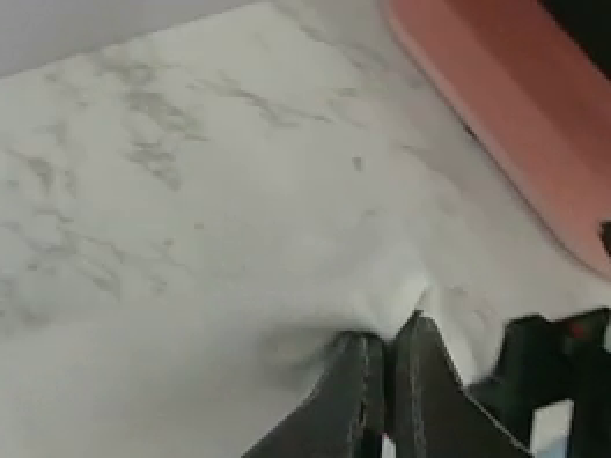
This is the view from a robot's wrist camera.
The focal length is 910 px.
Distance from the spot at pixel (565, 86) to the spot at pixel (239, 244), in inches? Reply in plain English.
Measured in 3D, the distance from the spot at pixel (239, 244) to the spot at pixel (565, 86) is 13.0 in.
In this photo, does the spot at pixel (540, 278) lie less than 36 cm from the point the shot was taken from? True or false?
False.
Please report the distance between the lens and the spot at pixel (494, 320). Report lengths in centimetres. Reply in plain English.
The distance between the lens and the spot at pixel (494, 320) is 70.2 cm.
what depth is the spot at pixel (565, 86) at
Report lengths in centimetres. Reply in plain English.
The spot at pixel (565, 86) appears at a camera distance of 79.1 cm.
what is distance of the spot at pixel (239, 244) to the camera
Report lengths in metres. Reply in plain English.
In camera coordinates, the spot at pixel (239, 244) has a depth of 0.682 m.
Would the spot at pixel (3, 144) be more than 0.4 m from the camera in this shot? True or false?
True.
